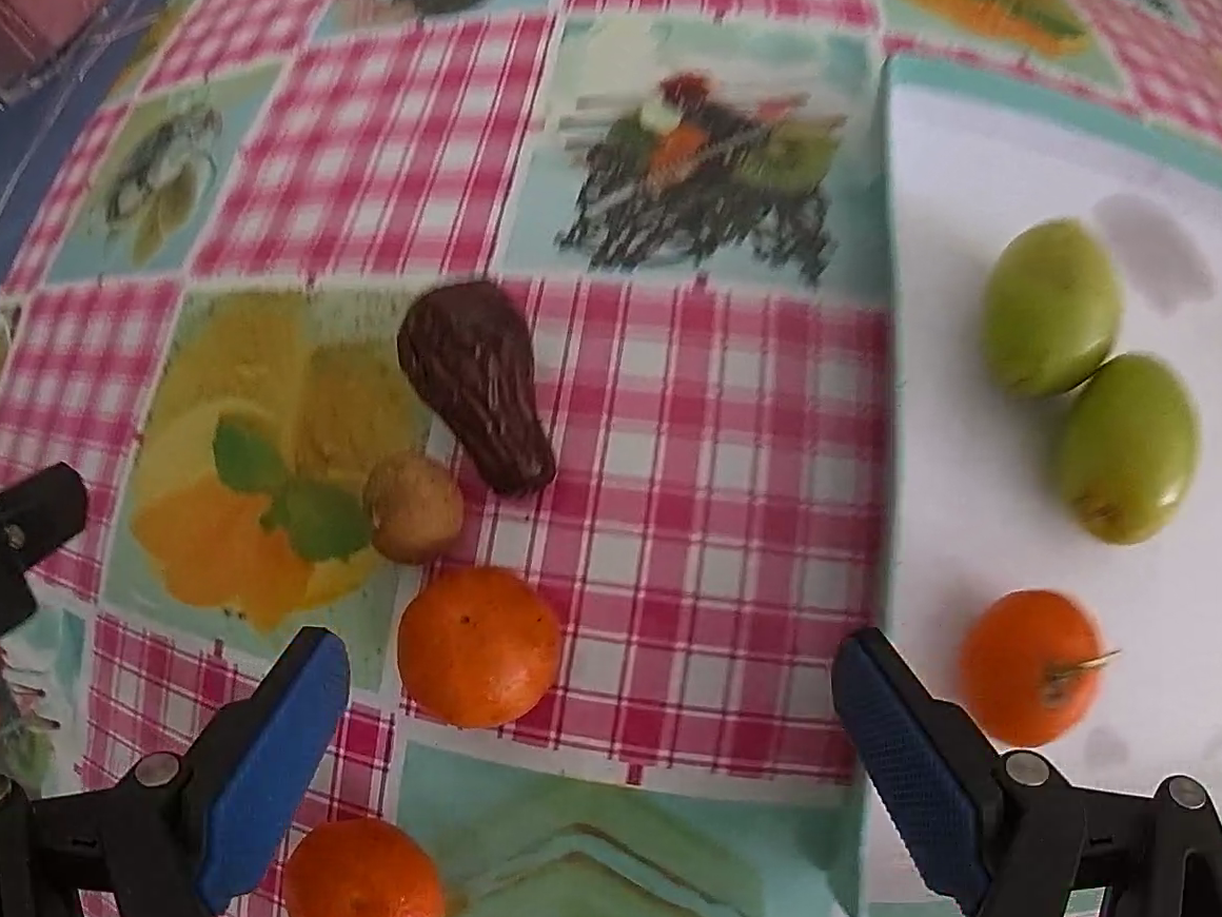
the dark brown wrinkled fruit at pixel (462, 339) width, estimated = 2.5 cm
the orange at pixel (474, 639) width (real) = 3.4 cm
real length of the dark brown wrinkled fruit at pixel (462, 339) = 4.9 cm
